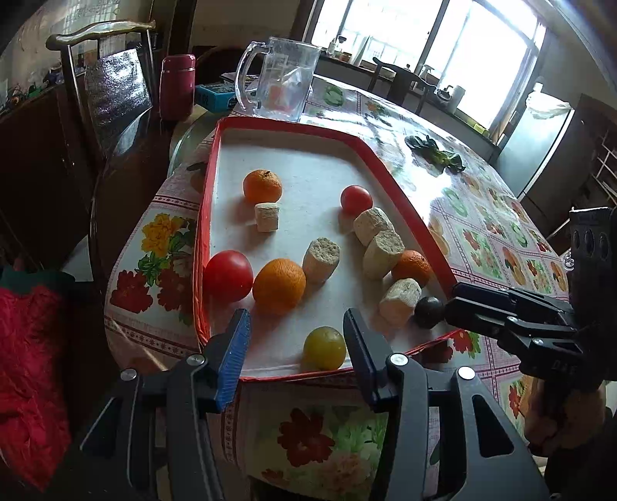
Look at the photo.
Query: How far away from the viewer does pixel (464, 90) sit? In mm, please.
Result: Looks like 1130 mm.
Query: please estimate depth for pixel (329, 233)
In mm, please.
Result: 215 mm or so.
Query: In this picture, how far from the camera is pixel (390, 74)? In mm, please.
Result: Looks like 1180 mm.
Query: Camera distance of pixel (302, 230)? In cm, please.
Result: About 20.9 cm.
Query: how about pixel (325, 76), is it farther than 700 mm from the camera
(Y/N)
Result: Y.
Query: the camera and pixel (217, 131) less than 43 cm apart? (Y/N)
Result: Y.
